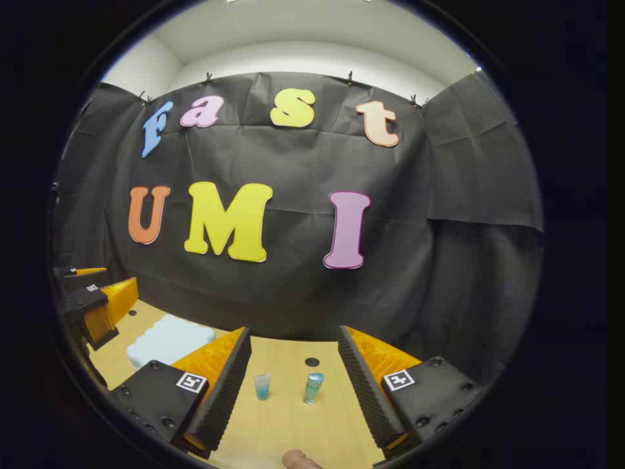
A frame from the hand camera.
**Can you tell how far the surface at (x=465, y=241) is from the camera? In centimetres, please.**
74.4

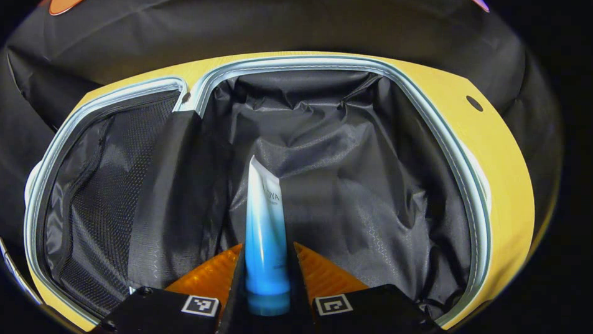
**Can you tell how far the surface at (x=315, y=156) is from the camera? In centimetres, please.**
20.6

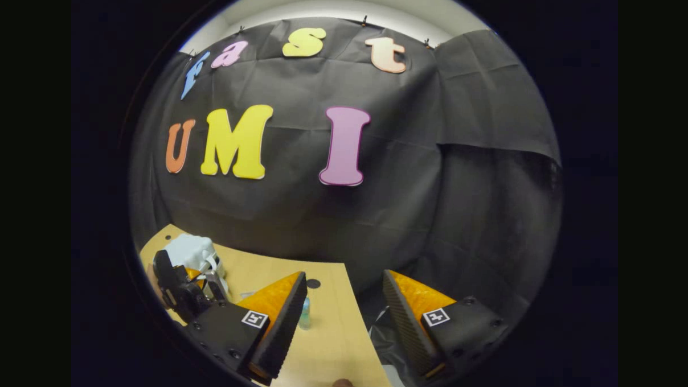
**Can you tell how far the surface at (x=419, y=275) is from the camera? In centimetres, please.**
80.3

